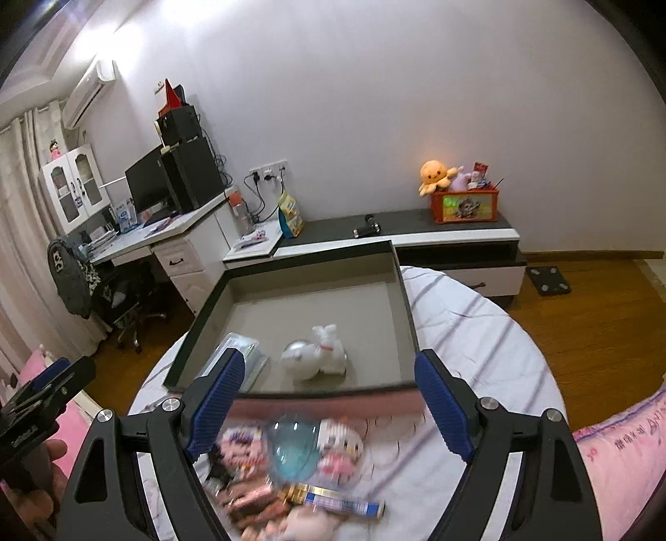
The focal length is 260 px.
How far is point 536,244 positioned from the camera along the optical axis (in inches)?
47.44

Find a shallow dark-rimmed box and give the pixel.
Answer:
(406,316)

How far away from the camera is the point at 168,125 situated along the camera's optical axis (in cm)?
94.1

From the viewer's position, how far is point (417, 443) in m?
0.19

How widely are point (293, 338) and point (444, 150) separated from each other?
4.027 ft

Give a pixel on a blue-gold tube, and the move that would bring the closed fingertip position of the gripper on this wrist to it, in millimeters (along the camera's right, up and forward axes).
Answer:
[337,502], offset (7, -135, 21)

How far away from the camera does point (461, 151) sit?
104.7 centimetres

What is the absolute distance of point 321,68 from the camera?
924mm

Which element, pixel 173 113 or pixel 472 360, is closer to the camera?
pixel 472 360

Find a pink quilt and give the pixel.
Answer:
(624, 458)

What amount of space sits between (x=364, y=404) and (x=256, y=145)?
142.4cm

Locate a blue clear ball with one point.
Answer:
(294, 452)

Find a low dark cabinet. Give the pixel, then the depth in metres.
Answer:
(416, 229), 1.110 metres

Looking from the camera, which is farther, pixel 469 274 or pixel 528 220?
pixel 528 220

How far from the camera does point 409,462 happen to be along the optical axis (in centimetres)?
17.6

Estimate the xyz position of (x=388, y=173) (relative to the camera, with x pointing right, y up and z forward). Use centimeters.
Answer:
(31.1, 58.0, 121.6)

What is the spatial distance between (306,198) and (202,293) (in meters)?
0.78

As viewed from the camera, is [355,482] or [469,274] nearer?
[355,482]

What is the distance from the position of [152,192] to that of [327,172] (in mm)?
1167

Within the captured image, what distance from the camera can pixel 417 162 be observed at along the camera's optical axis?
1144 millimetres

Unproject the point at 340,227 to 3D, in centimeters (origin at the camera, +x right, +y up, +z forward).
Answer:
(6.5, 29.8, 129.7)

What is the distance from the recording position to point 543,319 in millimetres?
943

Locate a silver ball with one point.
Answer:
(299, 358)
